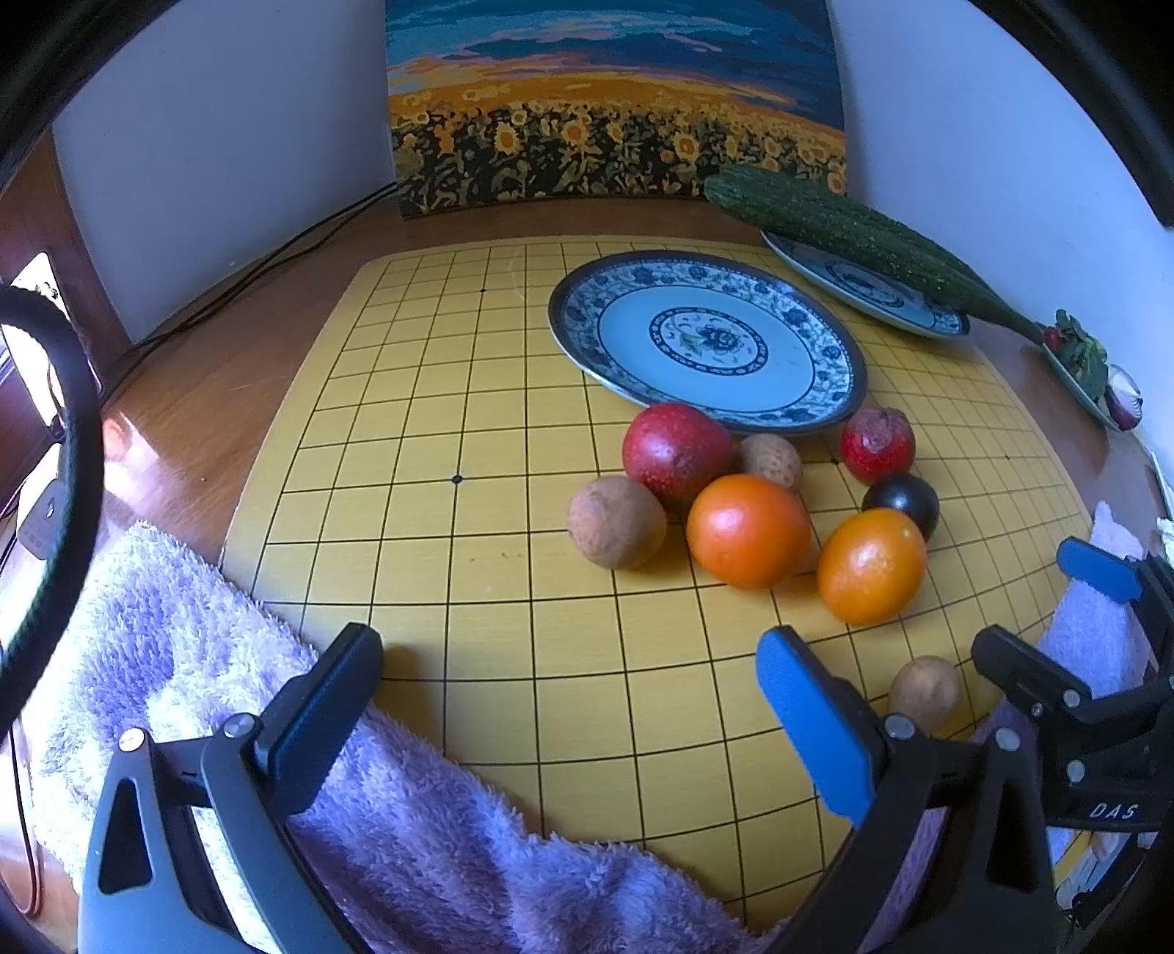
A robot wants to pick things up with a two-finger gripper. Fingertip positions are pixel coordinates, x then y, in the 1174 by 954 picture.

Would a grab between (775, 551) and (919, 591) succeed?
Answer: No

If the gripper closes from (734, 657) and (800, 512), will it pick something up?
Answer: No

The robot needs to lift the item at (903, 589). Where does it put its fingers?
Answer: [[845, 702], [854, 500]]

